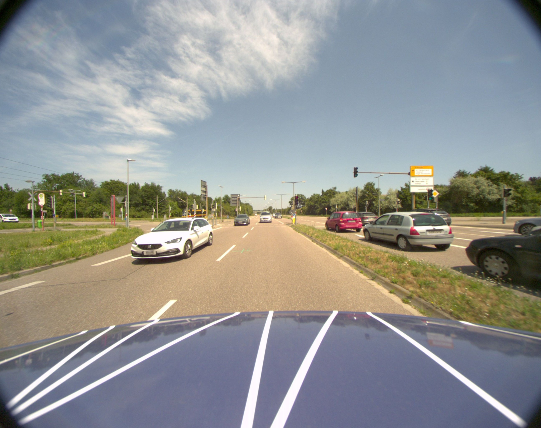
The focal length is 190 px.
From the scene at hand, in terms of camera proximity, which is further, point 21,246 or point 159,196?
point 159,196

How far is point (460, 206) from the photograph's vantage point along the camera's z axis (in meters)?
44.2

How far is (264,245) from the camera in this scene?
9808mm

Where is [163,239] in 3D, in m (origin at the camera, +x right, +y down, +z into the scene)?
(-3.72, 0.80, 6.54)

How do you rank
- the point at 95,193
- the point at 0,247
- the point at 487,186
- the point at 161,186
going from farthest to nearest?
the point at 161,186 > the point at 95,193 > the point at 487,186 > the point at 0,247

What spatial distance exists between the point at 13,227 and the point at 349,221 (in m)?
36.3

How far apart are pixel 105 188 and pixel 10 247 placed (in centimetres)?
7989

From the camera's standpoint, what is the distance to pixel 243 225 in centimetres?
2626

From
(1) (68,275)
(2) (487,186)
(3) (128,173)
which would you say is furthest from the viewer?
(2) (487,186)

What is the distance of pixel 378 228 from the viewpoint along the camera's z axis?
845 centimetres

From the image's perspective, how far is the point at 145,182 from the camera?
239 ft

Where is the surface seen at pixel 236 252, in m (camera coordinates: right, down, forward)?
(-1.52, 1.58, 8.28)

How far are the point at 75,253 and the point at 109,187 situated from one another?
81.7 m

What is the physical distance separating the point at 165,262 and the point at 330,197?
66.7m

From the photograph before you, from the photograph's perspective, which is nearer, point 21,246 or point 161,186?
point 21,246

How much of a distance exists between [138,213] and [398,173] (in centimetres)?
7364

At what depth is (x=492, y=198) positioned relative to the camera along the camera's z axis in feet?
130

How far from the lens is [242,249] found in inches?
345

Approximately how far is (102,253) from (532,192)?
72607mm

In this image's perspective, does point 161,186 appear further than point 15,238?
Yes

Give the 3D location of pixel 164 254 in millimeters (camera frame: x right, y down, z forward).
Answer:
(-3422, 1211, 6088)

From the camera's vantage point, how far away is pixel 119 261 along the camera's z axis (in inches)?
289

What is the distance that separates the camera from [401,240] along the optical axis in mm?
7055
